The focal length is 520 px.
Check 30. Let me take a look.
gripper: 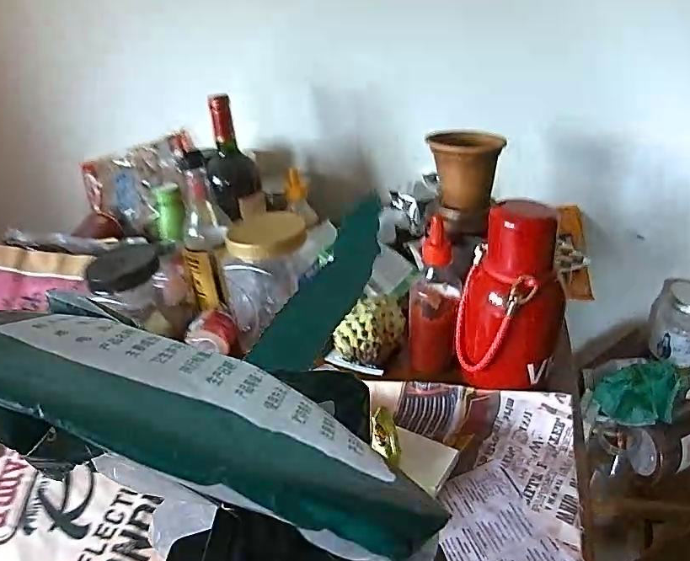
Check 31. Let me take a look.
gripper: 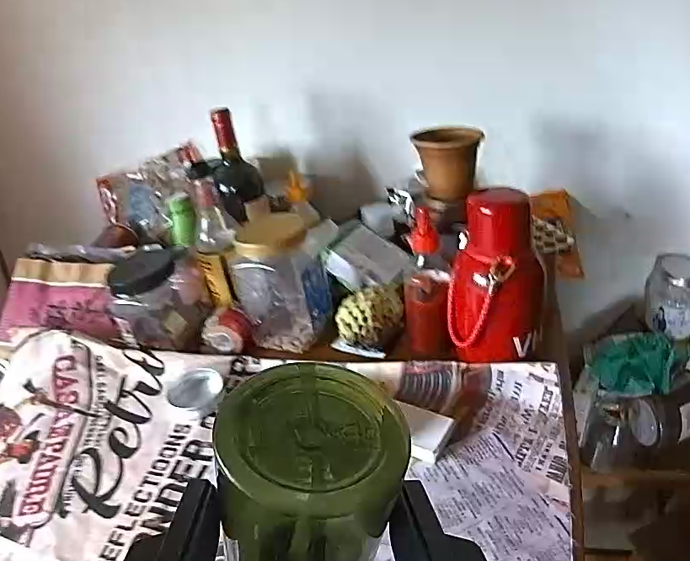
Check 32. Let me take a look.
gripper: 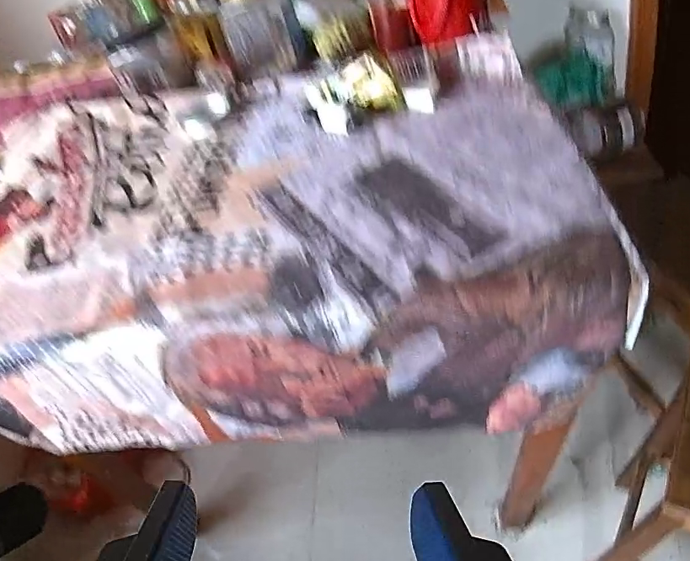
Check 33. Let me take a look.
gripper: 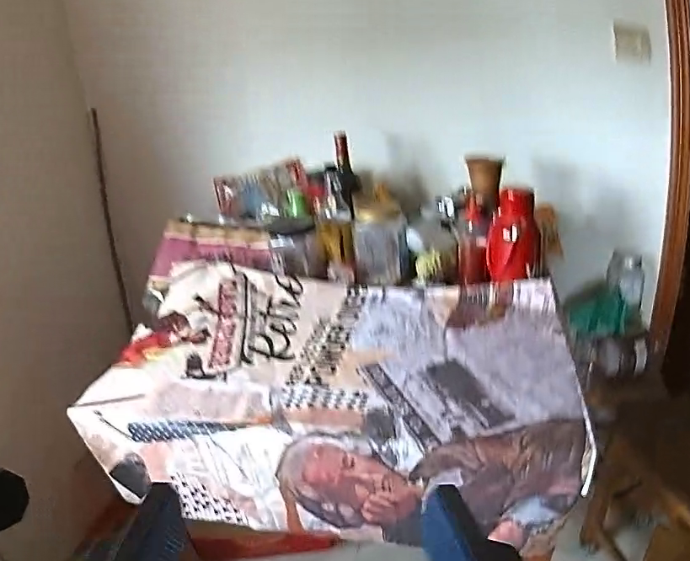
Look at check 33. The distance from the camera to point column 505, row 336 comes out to 31.4 inches.
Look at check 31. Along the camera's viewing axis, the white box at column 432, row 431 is 18.5 inches out.
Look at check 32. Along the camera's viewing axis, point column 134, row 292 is 17.2 inches out.
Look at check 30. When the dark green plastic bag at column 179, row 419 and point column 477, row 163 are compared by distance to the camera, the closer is the dark green plastic bag at column 179, row 419.
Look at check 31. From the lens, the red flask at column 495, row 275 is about 18.6 inches away.
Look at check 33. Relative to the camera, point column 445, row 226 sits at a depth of 45.9 inches.
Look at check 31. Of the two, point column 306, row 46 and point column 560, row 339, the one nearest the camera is point column 560, row 339.
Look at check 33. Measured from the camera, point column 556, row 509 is 22.7 inches away.
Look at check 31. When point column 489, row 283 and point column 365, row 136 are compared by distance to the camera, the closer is point column 489, row 283.
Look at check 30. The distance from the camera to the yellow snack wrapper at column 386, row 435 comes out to 16.5 inches.
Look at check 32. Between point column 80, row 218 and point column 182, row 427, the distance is 10.8 inches.
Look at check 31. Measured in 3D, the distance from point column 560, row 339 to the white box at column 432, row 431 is 8.3 inches.
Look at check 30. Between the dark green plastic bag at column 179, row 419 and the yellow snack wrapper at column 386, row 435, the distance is 14.4 inches.
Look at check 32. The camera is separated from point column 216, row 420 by 19.6 inches.
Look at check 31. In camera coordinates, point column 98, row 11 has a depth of 29.3 inches.
